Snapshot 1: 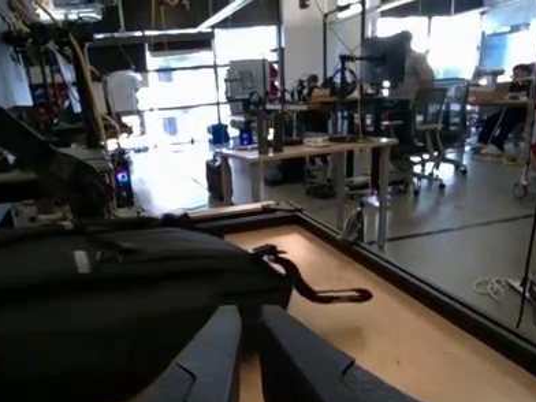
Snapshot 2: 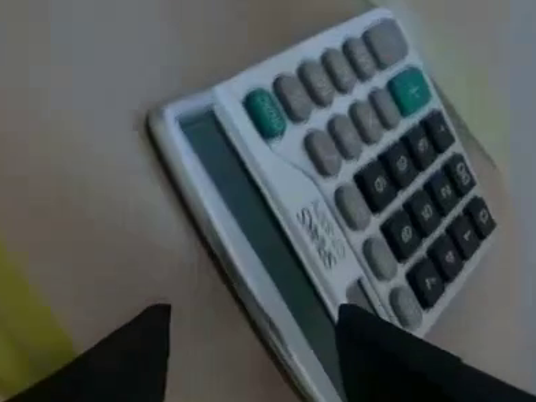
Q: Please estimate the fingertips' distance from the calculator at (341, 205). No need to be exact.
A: 0.10 meters
